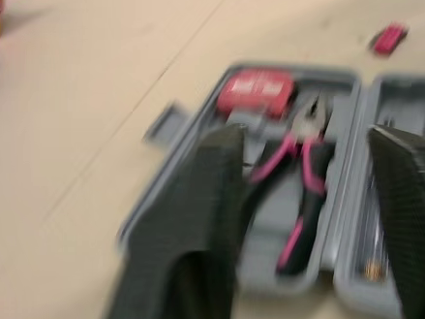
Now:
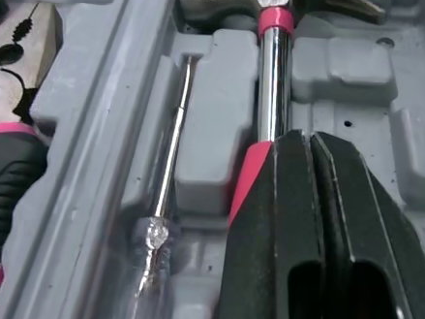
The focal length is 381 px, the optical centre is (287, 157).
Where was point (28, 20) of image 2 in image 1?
[316, 103]
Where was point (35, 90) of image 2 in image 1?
[324, 130]
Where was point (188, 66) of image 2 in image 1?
[388, 124]
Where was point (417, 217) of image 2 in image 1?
out of view
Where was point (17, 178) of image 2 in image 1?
[328, 160]
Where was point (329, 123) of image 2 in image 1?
out of view
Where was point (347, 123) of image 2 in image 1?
out of view
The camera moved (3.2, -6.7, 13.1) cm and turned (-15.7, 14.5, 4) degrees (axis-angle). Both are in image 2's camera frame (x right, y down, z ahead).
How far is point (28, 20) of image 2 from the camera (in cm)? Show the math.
In image 1: (316, 103)
Lens distortion: too large to triangulate
Estimated depth ~ 12.3 cm
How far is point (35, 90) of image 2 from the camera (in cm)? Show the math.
In image 1: (324, 130)
Lens distortion: too large to triangulate
Estimated depth ~ 11.2 cm
